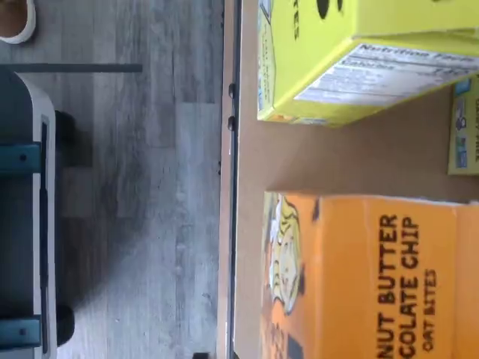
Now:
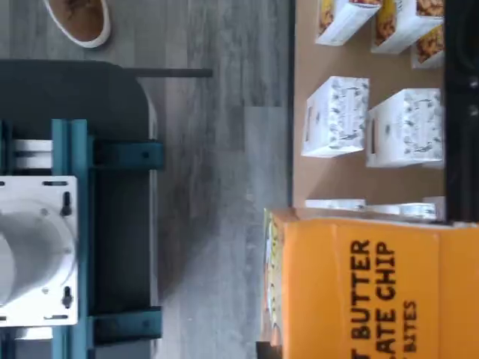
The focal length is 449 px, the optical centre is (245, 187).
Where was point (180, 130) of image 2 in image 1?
[108, 127]
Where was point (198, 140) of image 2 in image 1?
[127, 138]
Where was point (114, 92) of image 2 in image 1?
out of view
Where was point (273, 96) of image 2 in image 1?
[206, 92]
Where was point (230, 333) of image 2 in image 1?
[159, 334]
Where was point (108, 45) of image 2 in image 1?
[35, 41]
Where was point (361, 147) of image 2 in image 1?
hidden
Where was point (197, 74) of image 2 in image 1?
[126, 69]
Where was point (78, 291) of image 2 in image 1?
out of view
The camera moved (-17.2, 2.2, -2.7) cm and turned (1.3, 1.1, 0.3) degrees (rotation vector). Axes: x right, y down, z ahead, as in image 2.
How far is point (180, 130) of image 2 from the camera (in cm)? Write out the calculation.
Same point in image 1: (108, 127)
Lens distortion: small
With the camera's turn undone = (108, 127) rotated by (-1.3, -1.1, -0.3) degrees = (99, 138)
Shift in x = 99 - 180 = -81 px
Pixels from centre = 99 - 245 = -146 px
Depth = (focal length * move right - pixels from centre * move ahead) / shift = (449 * (-17.2) - (-146) * (-2.7)) / (-81) = (-7722.8 - 394.2) / (-81) = -8117 / (-81) = 100.2 cm
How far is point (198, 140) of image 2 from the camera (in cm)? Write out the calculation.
Same point in image 1: (127, 138)
Lens distortion: small
With the camera's turn undone = (127, 138) rotated by (-1.3, -1.1, -0.3) degrees = (118, 149)
Shift in x = 118 - 198 = -80 px
Pixels from centre = 118 - 245 = -127 px
Depth = (focal length * move right - pixels from centre * move ahead) / shift = (449 * (-17.2) - (-127) * (-2.7)) / (-80) = (-7722.8 - 342.9) / (-80) = -8065.7 / (-80) = 100.8 cm
